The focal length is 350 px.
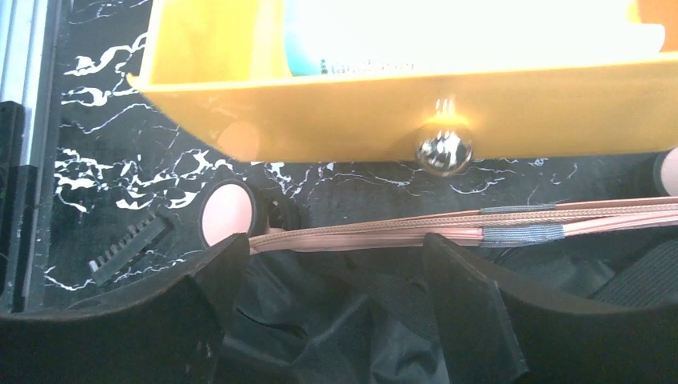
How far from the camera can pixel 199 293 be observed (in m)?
0.10

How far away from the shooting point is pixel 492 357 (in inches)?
3.18

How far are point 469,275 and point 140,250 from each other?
0.28m

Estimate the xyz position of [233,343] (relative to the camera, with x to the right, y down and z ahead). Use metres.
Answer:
(-0.061, 0.085, 0.198)

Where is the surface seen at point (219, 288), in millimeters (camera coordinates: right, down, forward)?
(-39, 30, 111)

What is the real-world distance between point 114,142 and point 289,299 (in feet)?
0.82

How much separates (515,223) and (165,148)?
29.5 cm

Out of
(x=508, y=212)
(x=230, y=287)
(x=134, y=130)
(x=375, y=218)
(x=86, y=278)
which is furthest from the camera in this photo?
(x=134, y=130)

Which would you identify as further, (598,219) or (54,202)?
(54,202)

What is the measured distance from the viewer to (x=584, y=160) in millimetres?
253

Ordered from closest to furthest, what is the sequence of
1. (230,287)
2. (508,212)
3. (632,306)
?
1. (230,287)
2. (508,212)
3. (632,306)

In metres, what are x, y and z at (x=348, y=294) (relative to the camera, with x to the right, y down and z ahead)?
(0.006, 0.065, 0.226)

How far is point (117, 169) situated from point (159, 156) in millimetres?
43

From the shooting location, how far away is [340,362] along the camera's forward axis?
218 mm

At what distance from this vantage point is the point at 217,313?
0.11 m

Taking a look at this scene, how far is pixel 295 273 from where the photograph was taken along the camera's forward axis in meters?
0.19

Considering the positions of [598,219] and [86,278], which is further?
[86,278]

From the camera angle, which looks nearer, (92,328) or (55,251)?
(92,328)

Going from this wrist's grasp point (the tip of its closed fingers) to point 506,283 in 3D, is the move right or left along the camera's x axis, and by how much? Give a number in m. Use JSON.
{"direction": "right", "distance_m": 0.044}

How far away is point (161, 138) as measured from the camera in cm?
31.9

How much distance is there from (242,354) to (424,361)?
0.12 m

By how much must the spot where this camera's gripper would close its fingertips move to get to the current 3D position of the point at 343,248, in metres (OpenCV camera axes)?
(0.004, 0.006, 0.013)

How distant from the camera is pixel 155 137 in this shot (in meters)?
0.32

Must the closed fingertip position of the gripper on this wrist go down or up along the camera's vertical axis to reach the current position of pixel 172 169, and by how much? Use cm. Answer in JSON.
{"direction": "up", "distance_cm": 4.3}

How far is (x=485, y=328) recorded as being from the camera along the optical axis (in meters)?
0.08

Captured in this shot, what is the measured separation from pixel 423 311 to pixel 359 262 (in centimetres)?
7.1

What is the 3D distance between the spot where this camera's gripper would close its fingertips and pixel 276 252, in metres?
0.04
